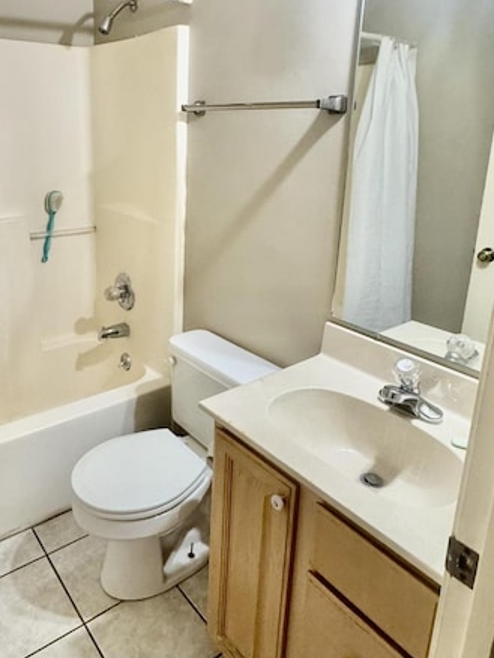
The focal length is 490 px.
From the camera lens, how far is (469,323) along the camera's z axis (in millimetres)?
1255

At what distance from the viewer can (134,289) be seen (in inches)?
85.1

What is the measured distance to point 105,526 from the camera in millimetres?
1461

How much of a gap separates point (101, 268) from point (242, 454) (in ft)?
5.01

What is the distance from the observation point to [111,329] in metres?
2.27

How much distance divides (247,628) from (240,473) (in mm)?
412

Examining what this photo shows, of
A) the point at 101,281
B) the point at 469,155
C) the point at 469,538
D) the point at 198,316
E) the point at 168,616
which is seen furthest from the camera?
the point at 101,281

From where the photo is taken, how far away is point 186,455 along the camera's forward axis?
1.68 metres

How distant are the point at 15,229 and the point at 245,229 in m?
1.15

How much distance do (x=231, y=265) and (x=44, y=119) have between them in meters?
1.16

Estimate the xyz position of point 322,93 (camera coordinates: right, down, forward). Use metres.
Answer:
(0.20, -0.66, 1.33)

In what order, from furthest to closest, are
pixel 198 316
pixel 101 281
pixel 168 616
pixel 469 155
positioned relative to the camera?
pixel 101 281, pixel 198 316, pixel 168 616, pixel 469 155

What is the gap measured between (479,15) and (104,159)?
160cm

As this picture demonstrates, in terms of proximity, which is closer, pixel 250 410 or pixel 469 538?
pixel 469 538

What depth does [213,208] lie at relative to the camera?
68.1 inches

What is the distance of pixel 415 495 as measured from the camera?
1201mm

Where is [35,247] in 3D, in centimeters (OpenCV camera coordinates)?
(-101, -40, 219)

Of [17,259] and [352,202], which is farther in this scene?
[17,259]

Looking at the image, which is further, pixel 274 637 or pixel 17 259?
pixel 17 259

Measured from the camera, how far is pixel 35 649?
1500 millimetres

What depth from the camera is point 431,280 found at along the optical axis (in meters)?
1.30

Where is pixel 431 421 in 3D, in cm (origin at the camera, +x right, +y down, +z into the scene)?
(40, 19, 122)

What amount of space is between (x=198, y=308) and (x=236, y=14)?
1.05 metres
